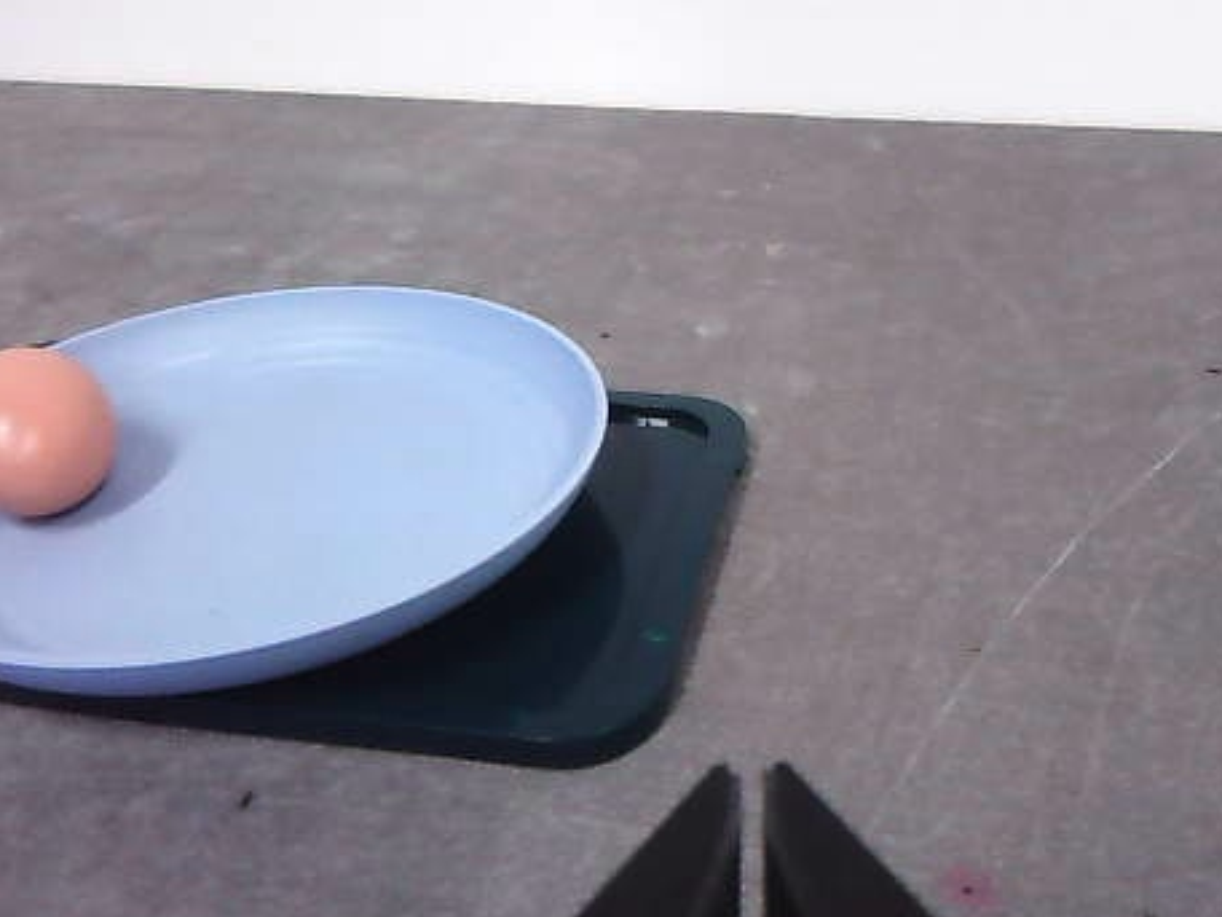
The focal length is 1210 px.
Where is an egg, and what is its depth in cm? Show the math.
Pixel: (30, 419)
Opposite edges: (29, 349), (29, 516)
Span in pixels = 516 - 349 = 167 px
Actual span ≈ 4.8 cm
Distance from the camera = focal length · actual span / span in pixels = 1210 · 4.8 / 167 = 34.8 cm
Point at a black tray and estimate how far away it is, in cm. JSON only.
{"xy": [553, 671], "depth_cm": 30.0}
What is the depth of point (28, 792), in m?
0.27
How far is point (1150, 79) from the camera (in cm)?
66.4
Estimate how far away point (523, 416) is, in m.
0.38
